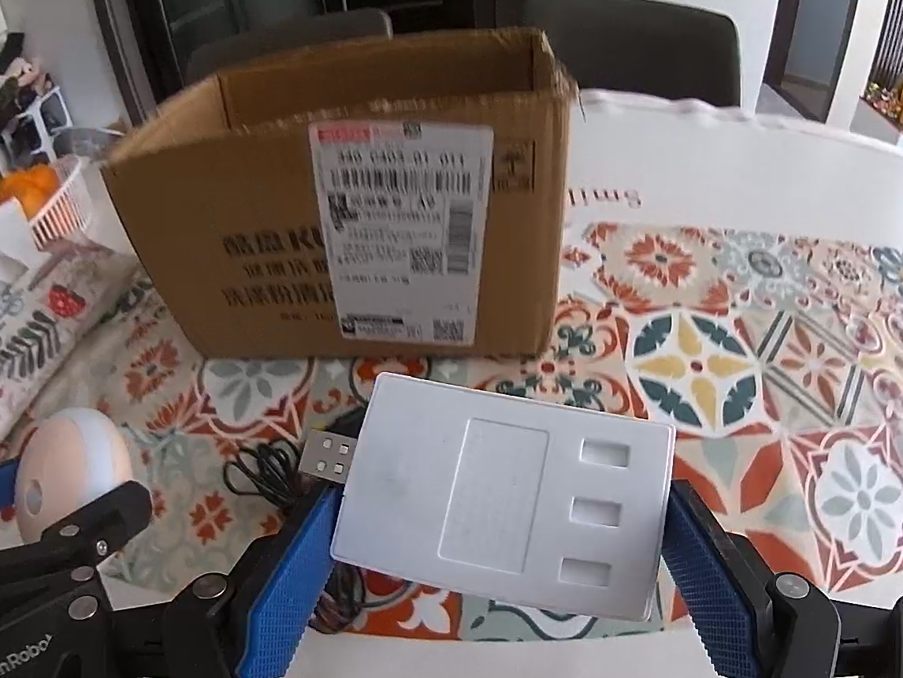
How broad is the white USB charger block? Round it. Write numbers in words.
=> five centimetres
